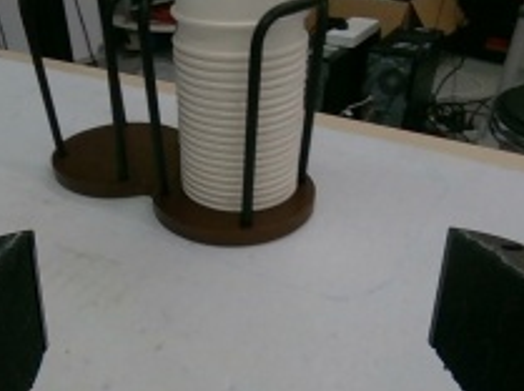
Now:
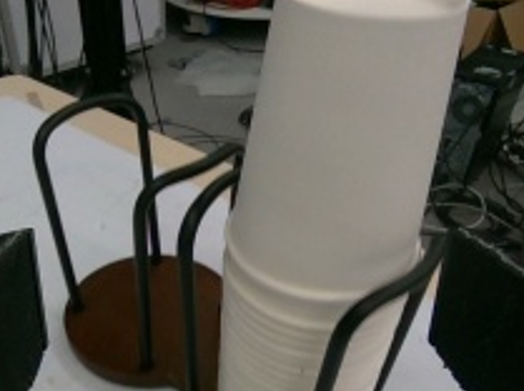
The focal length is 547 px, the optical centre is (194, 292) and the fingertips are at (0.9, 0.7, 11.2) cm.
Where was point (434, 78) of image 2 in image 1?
out of view
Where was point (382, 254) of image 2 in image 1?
out of view
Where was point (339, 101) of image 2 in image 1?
out of view
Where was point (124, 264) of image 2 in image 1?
[99, 129]
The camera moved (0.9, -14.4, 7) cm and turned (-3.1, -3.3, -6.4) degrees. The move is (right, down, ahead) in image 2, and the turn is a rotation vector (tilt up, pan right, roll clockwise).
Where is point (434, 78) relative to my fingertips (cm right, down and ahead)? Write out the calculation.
In image 1: out of view, so can't triangulate
Depth ≈ 15.0 cm
Right of the camera = (x - centre x) × depth / focal length = (434 - 194) × 15.0 / 547 = 6.6 cm
Down from the camera = (y - centre y) × depth / focal length = (78 - 292) × 15.0 / 547 = -5.9 cm
From the fingertips = (right, down, depth) - fingertips = (6.6, -5.9, 15.0) - (0.9, 0.7, 11.2) = (5.7, -6.6, 3.8) cm
If I closed now, would that point be between the fingertips? no
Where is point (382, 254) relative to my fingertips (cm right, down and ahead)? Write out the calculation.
In image 1: out of view, so can't triangulate
Depth ≈ 18.2 cm
Right of the camera = (x - centre x) × depth / focal length = (382 - 194) × 18.2 / 547 = 6.3 cm
Down from the camera = (y - centre y) × depth / focal length = (254 - 292) × 18.2 / 547 = -1.3 cm
From the fingertips = (right, down, depth) - fingertips = (6.3, -1.3, 18.2) - (0.9, 0.7, 11.2) = (5.4, -2.0, 7.0) cm
If I closed now, would that point be between the fingertips? no
